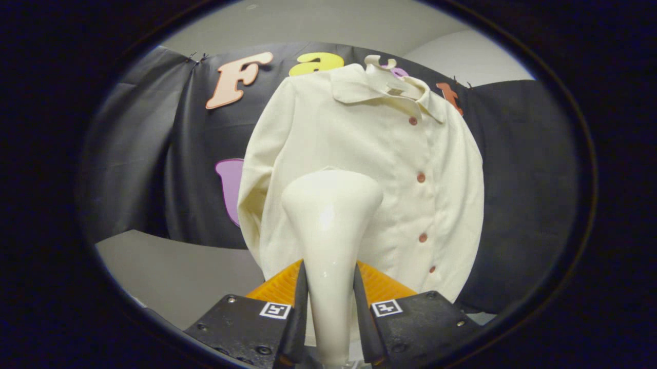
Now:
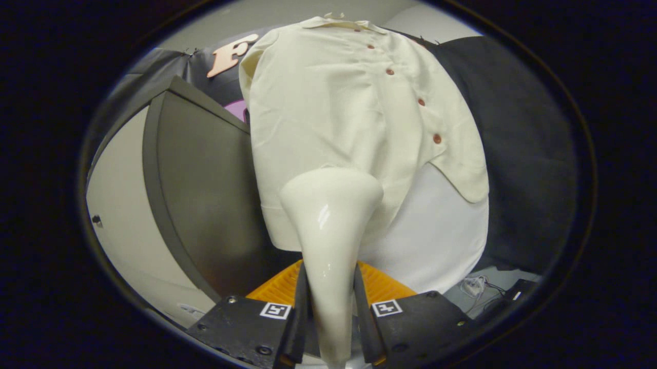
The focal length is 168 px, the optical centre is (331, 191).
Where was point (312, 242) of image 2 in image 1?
moved
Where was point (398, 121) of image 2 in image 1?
hidden
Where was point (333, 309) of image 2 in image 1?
moved
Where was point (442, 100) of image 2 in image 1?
[461, 248]
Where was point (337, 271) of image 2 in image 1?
moved
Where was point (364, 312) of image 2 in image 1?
on the gripper
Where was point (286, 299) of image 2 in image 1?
on the gripper
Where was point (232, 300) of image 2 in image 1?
on the gripper
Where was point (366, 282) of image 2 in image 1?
on the gripper
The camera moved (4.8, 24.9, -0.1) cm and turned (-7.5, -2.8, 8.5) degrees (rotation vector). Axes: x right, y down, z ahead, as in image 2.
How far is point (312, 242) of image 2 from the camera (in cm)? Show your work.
In image 1: it moved, so can't triangulate
Estimated depth ~ 12.3 cm
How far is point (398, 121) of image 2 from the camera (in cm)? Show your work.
In image 1: hidden, so can't triangulate
Estimated depth ~ 19.4 cm
